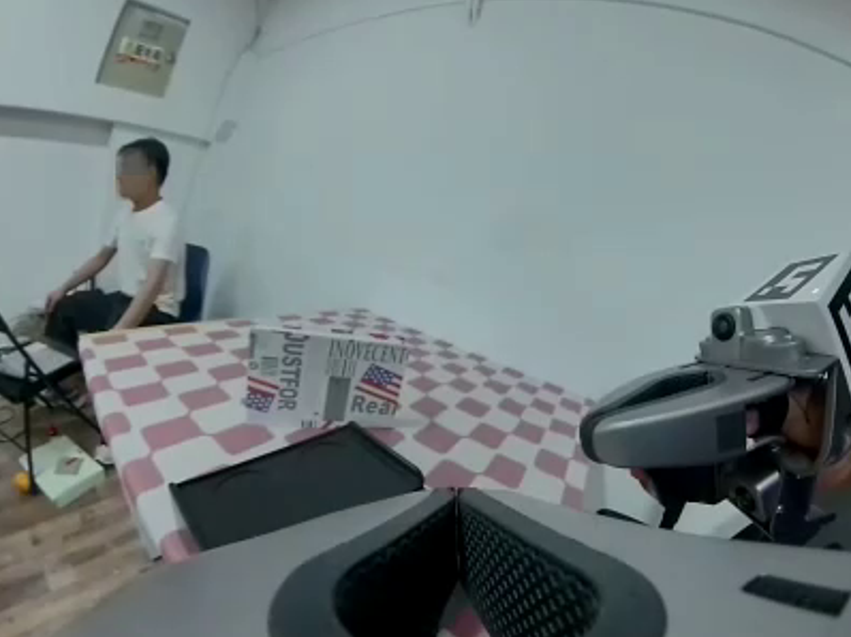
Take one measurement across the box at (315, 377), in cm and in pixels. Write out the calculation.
True span ≈ 24.9 cm
Endpoints: (249, 375), (403, 381)
Span in pixels = √((403 - 249)² + (381 - 375)²) = 154 px
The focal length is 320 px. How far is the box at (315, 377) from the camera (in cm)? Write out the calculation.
Distance from the camera = focal length · true span / span in pixels = 320 · 24.9 / 154 = 51.7 cm
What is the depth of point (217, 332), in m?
0.74
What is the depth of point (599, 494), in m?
0.96
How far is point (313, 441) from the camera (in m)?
0.38
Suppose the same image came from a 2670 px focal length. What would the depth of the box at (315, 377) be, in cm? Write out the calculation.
Distance from the camera = focal length · true span / span in pixels = 2670 · 24.9 / 154 = 431.7 cm
